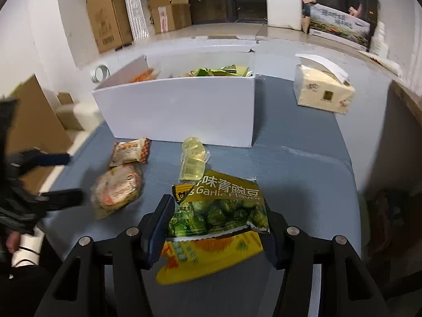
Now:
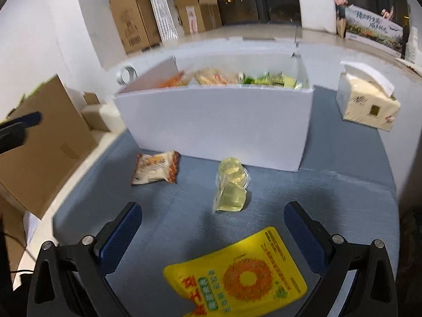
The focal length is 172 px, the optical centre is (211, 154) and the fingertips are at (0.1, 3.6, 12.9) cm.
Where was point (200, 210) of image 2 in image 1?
[168, 182]
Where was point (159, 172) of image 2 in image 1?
[132, 154]
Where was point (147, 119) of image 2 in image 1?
[122, 110]
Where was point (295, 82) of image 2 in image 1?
[246, 71]
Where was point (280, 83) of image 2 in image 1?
[233, 72]
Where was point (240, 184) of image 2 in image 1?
[201, 158]
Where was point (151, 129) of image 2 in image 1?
[125, 119]
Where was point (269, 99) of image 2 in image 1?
[221, 86]
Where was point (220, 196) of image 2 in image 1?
[182, 167]
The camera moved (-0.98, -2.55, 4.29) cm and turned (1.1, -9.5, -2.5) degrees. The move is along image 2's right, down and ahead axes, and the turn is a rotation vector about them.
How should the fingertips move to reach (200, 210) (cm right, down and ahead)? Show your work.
In image 1: (168, 182)
Lens distortion: small
Corrected for the turn = (168, 182) rotated by (-1.1, 9.5, 2.5) degrees = (196, 183)
Shift in y = 183 - 210 = -27 px
Pixels from centre = 183 - 154 = 29 px
Depth = (focal length * move down - pixels from centre * move ahead) / shift = (172 * (-2.55) - 29 * 4.29) / (-27) = (-438.6 - 124.41) / (-27) = -563.01 / (-27) = 20.9 cm
Right of the camera ≈ -1.4 cm
Down from the camera ≈ 7.1 cm
Offset = (right, down, depth) - fingertips = (-1.4, 7.1, 20.9) - (0.1, 3.6, 12.9) = (-1.5, 3.5, 8.0) cm
Between the fingers? no
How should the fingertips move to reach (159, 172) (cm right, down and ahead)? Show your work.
In image 1: (132, 154)
Lens distortion: too large to triangulate
Depth ≈ 24.0 cm
Right of the camera ≈ -7.5 cm
Down from the camera ≈ 2.6 cm
Offset = (right, down, depth) - fingertips = (-7.5, 2.6, 24.0) - (0.1, 3.6, 12.9) = (-7.6, -1.0, 11.1) cm
Between the fingers? no
